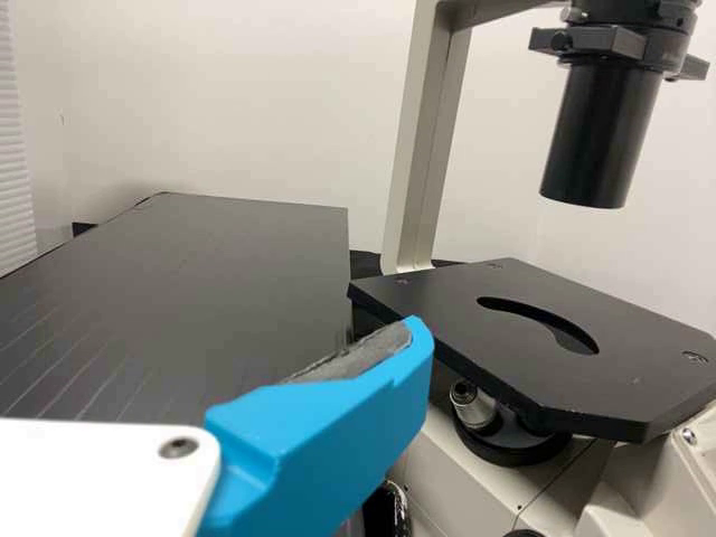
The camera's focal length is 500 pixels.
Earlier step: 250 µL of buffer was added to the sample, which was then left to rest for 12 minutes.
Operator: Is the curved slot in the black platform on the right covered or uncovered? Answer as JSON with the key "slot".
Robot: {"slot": "uncovered"}
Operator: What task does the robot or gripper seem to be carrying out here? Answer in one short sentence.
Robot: It seems to be handling samples at a microscope.
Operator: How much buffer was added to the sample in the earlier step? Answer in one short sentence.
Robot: 250 µL of buffer was added.
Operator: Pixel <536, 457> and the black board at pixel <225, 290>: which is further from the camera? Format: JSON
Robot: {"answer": "black board at pixel <225, 290>"}
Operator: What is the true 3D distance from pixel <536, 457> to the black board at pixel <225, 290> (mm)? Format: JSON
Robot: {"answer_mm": 267}
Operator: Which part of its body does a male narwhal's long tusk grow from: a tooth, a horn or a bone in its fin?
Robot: A tooth
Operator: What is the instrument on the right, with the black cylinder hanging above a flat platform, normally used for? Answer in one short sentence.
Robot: It is used to look at tiny things, such as cells, under magnification.
